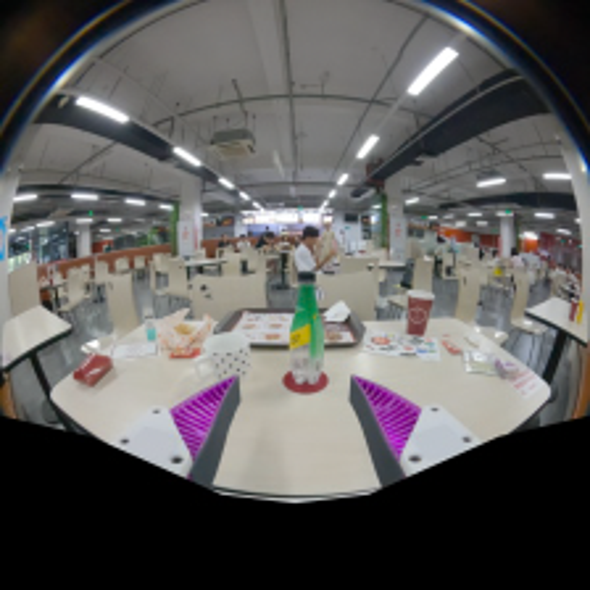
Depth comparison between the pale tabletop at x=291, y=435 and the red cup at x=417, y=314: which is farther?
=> red cup
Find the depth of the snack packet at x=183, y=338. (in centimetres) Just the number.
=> 54
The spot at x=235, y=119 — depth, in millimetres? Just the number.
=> 3479
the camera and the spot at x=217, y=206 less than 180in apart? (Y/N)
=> N.
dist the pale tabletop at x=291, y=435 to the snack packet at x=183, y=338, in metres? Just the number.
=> 0.39
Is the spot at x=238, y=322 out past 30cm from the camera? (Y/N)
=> Y.
